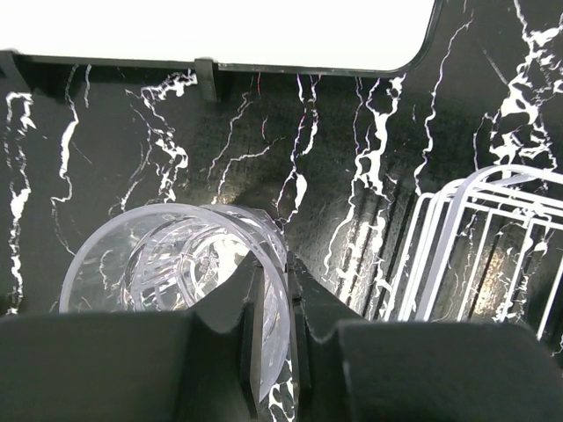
The whiteboard at (221, 26) and the black marbled bench at (352, 141): how much farther off is the second one? Give it in centimetres.
=> 4.4 cm
quick check: point (37, 110) or point (383, 54) closer to cam?
=> point (383, 54)
What is the true 3D distance from the whiteboard at (221, 26) to the black marbled bench at (352, 141)? Give it in centimetres.
=> 12.4 cm
Work out how far point (246, 82) is from the camera's viewpoint. Give it in centimetres.
=> 26.7 cm
How far does the camera sit from point (336, 259)? Give it in centimetres.
=> 27.8 cm
What's the camera's distance to point (198, 69)? Give it in centimetres.
=> 23.5 cm
